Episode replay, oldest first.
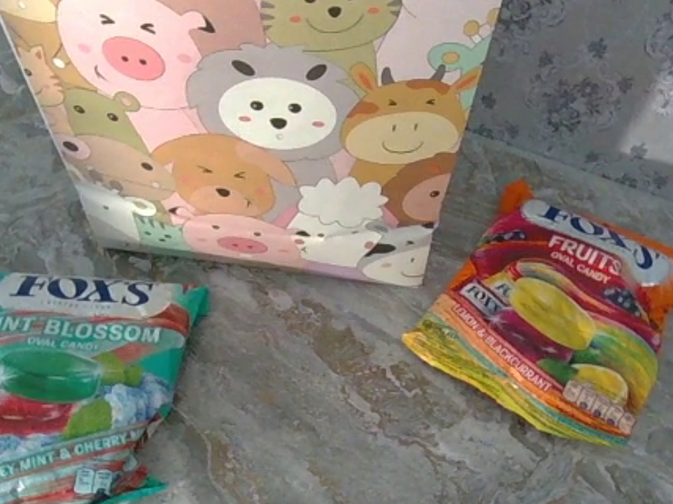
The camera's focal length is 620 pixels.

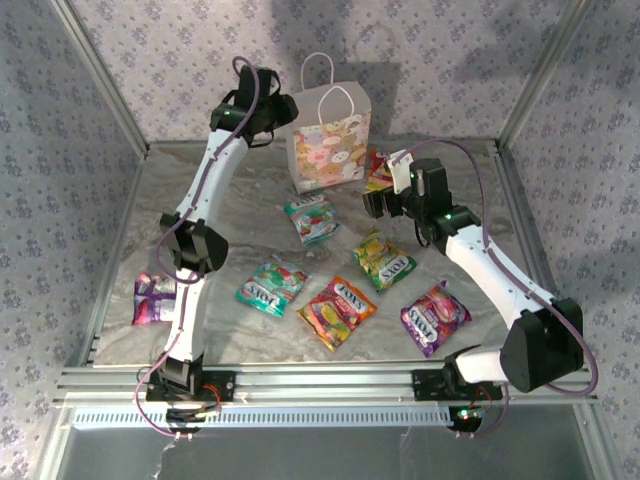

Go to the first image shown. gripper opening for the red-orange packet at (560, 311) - 120 mm
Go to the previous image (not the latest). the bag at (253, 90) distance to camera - 260 mm
